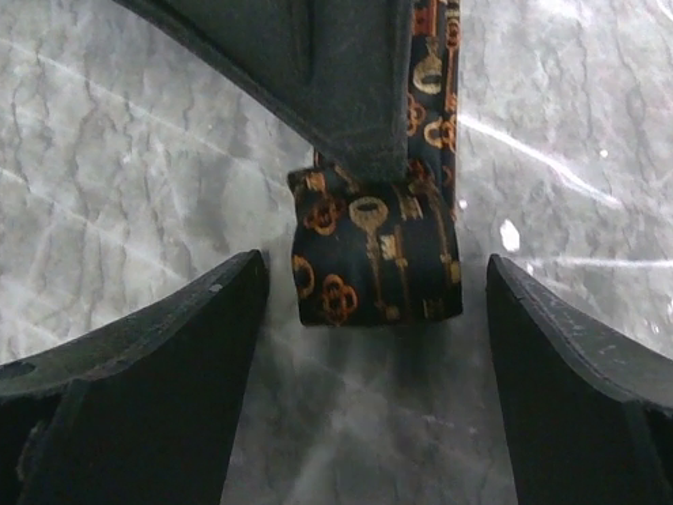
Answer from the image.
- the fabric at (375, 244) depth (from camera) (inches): 5.0
